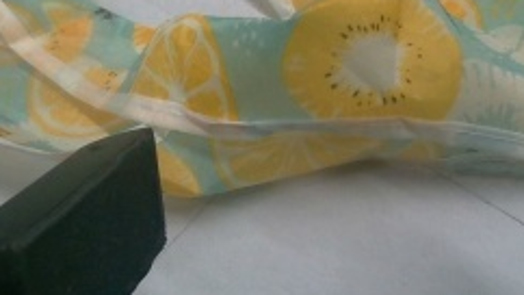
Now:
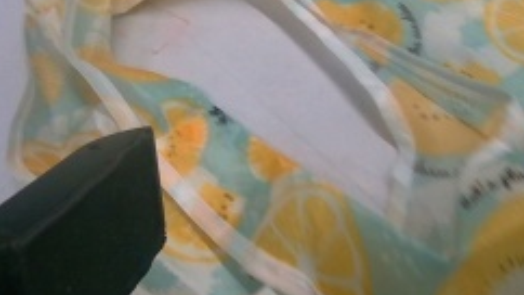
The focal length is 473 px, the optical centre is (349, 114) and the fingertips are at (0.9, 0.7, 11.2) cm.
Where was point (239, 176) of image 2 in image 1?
[123, 57]
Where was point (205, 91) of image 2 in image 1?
out of view
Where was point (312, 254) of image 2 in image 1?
[180, 78]
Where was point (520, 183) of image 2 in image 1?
out of view
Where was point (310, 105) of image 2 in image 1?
out of view
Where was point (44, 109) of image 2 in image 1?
out of view
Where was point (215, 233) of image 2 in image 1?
[97, 101]
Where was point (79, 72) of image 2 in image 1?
out of view
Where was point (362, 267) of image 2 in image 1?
[219, 64]
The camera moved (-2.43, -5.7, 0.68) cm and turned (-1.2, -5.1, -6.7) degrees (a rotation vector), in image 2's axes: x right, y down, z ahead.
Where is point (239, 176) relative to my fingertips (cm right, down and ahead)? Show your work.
Match in image 1: (123, 57)
Lens distortion: small
Corrected for the turn = (123, 57) rotated by (1.2, 5.1, 6.7) degrees = (180, 26)
Parallax in y = 26 - 176 = -150 px
Pixels from centre = 26 - 114 = -88 px
Depth = (focal length · move down - pixels from centre · move ahead) / parallax = (473 · (-5.7) - (-88) · 0.68) / (-150) = (-2696.1 - (-59.84)) / (-150) = -2636.26 / (-150) = 17.6 cm
Right of the camera = (x - centre x) · depth / focal length = (239 - 349) · 17.6 / 473 = -4.1 cm
Down from the camera = (y - centre y) · depth / focal length = (176 - 114) · 17.6 / 473 = 2.3 cm
From the fingertips = (right, down, depth) - fingertips = (-4.1, 2.3, 17.6) - (0.9, 0.7, 11.2) = (-5.0, 1.6, 6.4) cm
Between the fingers? no
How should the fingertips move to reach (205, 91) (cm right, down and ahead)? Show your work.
Match in image 1: out of view, so can't triangulate
Depth ≈ 20.6 cm
Right of the camera = (x - centre x) · depth / focal length = (205 - 349) · 20.6 / 473 = -6.3 cm
Down from the camera = (y - centre y) · depth / focal length = (91 - 114) · 20.6 / 473 = -1.0 cm
From the fingertips = (right, down, depth) - fingertips = (-6.3, -1.0, 20.6) - (0.9, 0.7, 11.2) = (-7.2, -1.7, 9.4) cm
Between the fingers? no
